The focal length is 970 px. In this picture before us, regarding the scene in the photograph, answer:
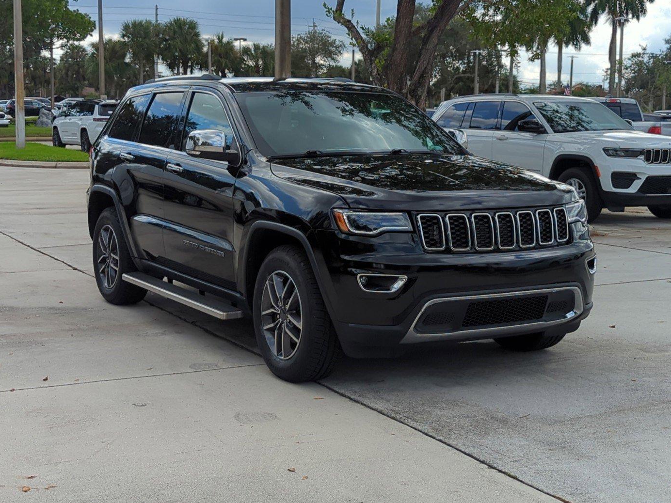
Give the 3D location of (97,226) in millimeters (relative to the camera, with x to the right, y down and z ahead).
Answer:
(-1986, -209, 8076)

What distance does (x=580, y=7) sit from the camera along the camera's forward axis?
19.4 m

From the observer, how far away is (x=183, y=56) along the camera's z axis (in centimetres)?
7456

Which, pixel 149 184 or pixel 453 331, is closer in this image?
pixel 453 331

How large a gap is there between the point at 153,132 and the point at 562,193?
128 inches

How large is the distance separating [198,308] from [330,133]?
1.46m

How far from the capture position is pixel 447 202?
5.26 meters

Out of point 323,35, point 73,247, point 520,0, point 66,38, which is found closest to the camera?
point 73,247

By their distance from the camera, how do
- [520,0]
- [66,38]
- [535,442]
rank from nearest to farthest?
[535,442] → [520,0] → [66,38]

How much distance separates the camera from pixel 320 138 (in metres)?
6.43

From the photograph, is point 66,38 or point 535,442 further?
point 66,38

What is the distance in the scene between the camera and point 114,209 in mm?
7844

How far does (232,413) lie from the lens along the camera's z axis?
16.7ft

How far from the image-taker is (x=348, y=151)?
251 inches

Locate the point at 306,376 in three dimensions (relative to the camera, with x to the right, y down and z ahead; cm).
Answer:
(-17, 72, 555)

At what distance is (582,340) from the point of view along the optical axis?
6.71 meters

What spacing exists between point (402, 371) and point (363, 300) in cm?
93

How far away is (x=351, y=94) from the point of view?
276 inches

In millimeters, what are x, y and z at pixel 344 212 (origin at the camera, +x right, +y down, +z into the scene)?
(51, -210, 5198)

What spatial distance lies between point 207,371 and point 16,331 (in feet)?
5.95

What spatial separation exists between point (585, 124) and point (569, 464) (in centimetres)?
1057

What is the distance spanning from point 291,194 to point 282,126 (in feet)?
3.37

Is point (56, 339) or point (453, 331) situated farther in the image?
point (56, 339)
